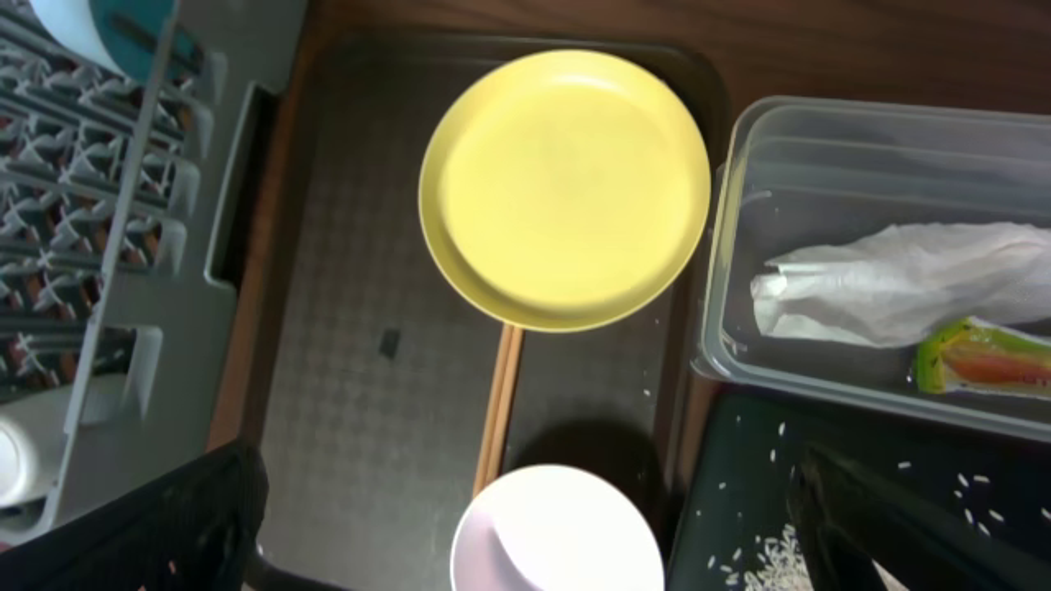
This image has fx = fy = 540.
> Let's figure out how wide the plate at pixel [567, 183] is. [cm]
18.7
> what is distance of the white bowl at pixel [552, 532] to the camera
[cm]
33.8
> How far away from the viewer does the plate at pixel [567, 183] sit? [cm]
36.0
